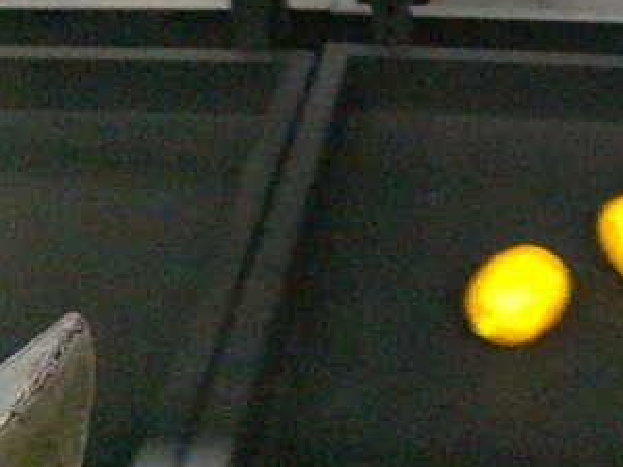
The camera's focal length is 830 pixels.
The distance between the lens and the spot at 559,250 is 70.8 cm.
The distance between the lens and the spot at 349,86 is 88.3 cm.
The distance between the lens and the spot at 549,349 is 62.5 cm.
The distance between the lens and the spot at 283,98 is 81.5 cm.
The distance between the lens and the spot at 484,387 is 60.6 cm.
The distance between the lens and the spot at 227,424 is 50.7 cm.
